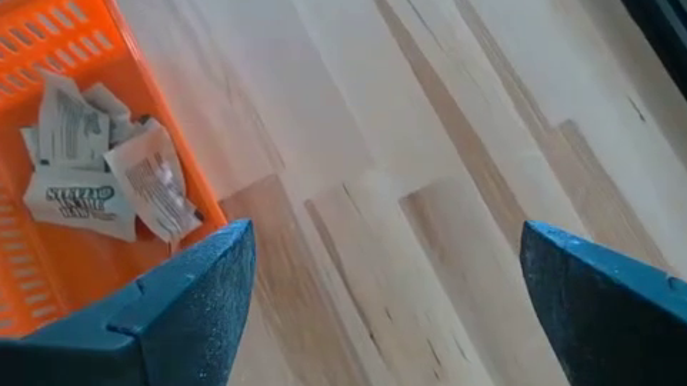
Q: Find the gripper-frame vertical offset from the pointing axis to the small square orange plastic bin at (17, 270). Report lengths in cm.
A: The up/down move of the end effector in its own frame that lines it up with the small square orange plastic bin at (17, 270) is 6.8 cm down.
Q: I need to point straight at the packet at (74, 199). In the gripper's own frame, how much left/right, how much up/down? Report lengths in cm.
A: The alignment correction needed for the packet at (74, 199) in the gripper frame is 15.0 cm to the left and 4.6 cm down.
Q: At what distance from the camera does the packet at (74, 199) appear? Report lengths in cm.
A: The packet at (74, 199) has a depth from the camera of 23.5 cm.
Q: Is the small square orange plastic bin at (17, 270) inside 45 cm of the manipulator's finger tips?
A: Yep.
